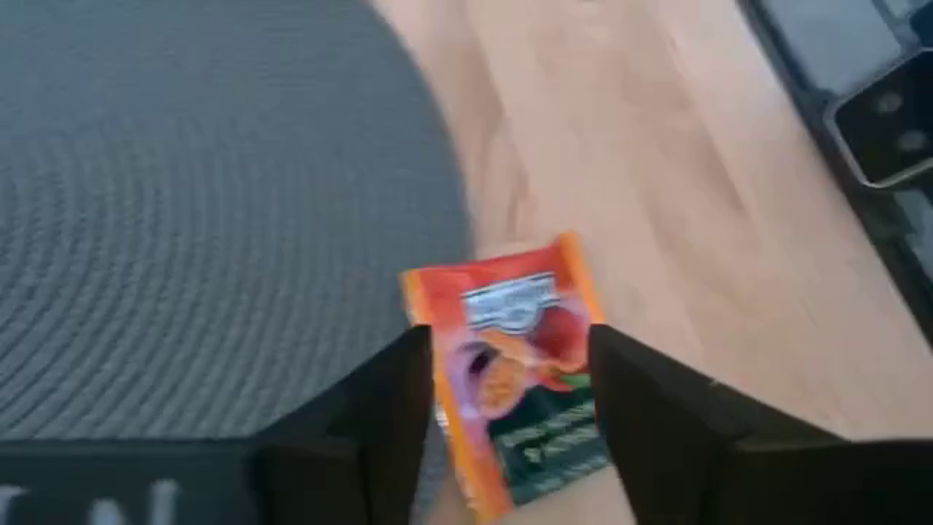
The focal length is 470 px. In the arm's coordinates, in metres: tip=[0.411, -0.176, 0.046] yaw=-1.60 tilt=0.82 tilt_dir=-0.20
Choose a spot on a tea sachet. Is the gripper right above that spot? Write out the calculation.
Tea sachet: at (519, 363)
Spot straight below the gripper: (485, 379)
Error right in the image ≈ 0.010 m
Error up in the image ≈ 0.005 m
Image right, in the arm's axes = (cos(yaw), sin(yaw)) = (cos(-1.60), sin(-1.60)) = (-0.029, -1.000)
Image up, in the arm's axes = (-sin(yaw), cos(yaw)) = (1.000, -0.029)
Move = error right × image right + error up × image up = 0.010 × (-0.029, -1.000) + 0.005 × (1.000, -0.029) = (0.005, -0.010) m
Target = tip + move = (0.411, -0.176) + (0.005, -0.010) = (0.416, -0.186) m
Length of the move = √(0.005² + (-0.010)²) = 0.011 m
Lined up (within 0.02 m)? 0.011 < 0.02, so yes
